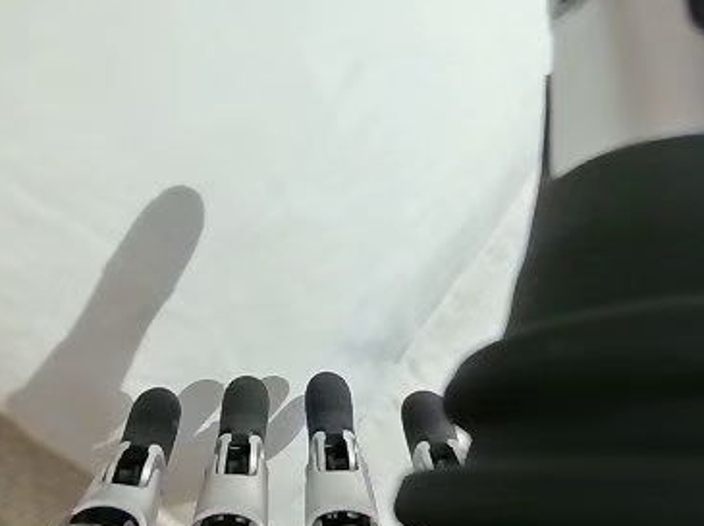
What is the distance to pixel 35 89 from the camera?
0.601 ft

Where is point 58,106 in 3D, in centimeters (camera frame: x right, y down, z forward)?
(-9.6, -5.2, 18.7)

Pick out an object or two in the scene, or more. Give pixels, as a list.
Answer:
- sheet (120,31)

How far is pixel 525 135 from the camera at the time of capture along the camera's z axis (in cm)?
24.8

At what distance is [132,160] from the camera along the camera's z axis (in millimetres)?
198

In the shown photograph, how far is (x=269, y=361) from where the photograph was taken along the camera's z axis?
0.219 meters

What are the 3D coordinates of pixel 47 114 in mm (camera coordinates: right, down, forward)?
(-100, -49, 186)

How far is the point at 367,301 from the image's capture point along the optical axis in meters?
0.232

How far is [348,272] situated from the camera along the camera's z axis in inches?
8.99

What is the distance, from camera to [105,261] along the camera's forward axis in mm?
200

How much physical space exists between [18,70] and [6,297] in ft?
0.247

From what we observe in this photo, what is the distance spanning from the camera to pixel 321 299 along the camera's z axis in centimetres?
22.5
